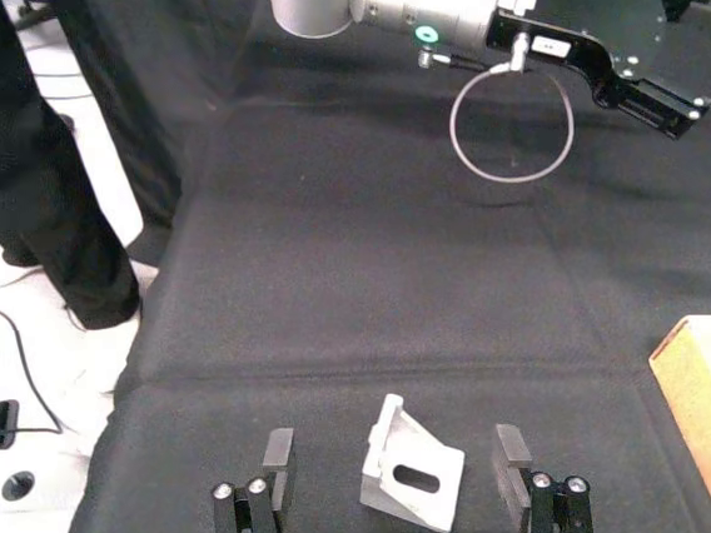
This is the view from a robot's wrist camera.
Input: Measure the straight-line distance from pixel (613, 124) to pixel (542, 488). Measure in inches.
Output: 15.4
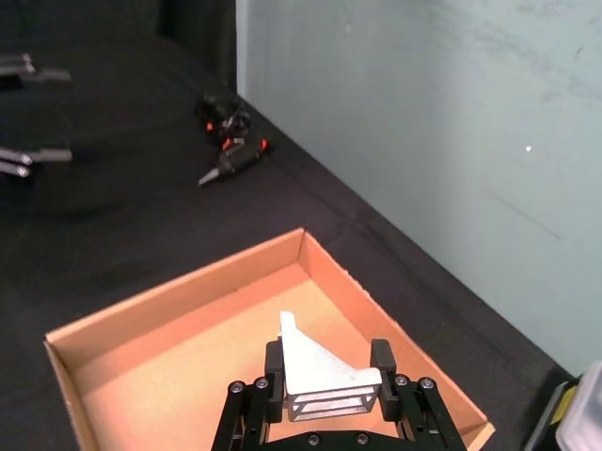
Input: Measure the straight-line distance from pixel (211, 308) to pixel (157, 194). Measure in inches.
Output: 6.0
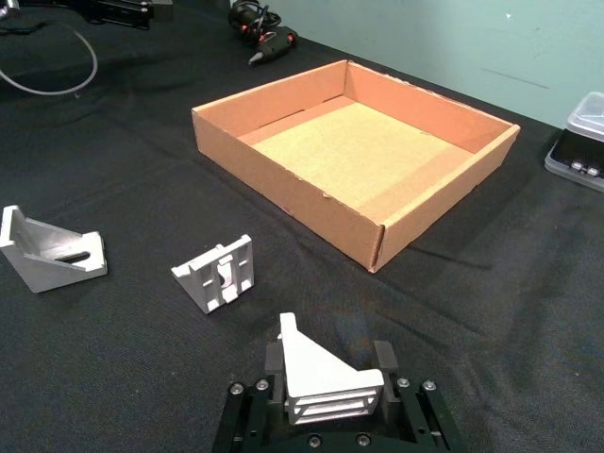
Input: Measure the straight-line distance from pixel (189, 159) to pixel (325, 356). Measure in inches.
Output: 9.4
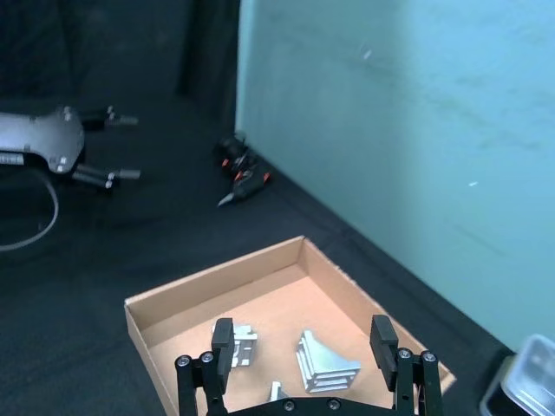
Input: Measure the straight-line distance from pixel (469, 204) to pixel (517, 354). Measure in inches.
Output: 14.4
